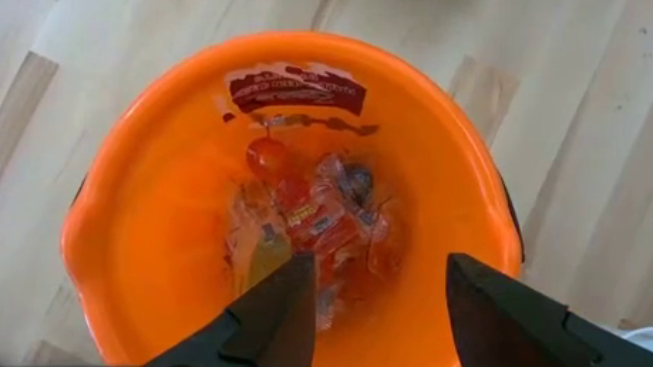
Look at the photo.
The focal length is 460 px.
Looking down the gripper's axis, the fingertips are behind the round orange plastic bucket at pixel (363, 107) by 4.8 in.
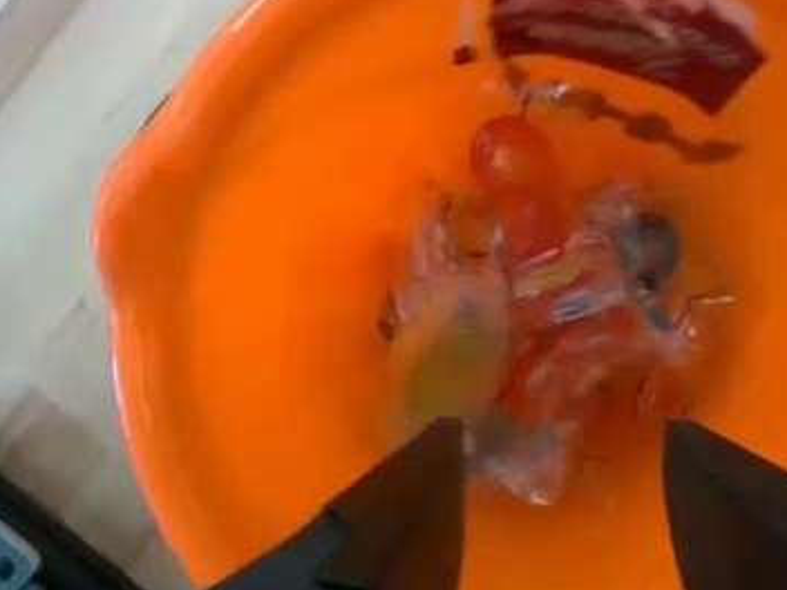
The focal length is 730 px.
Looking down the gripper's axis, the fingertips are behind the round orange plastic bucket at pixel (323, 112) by 2.6 in.
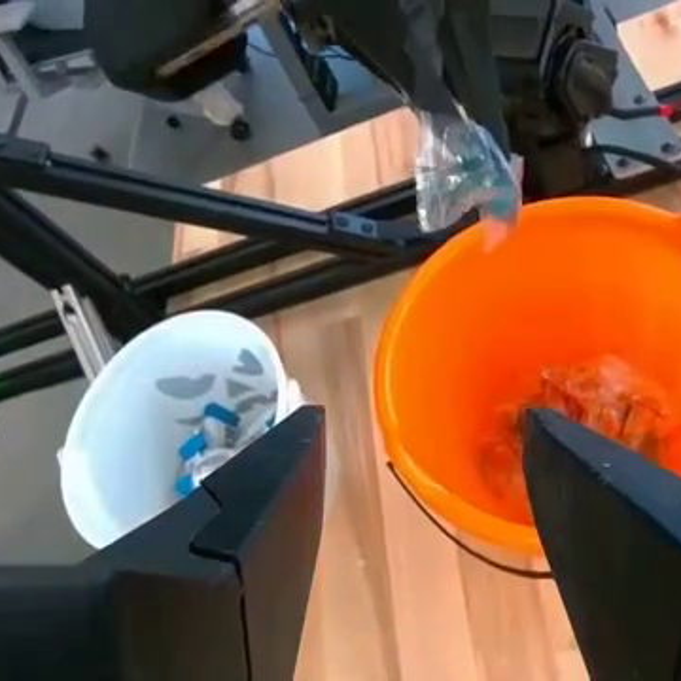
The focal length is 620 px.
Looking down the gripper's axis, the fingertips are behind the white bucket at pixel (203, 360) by 11.2 in.
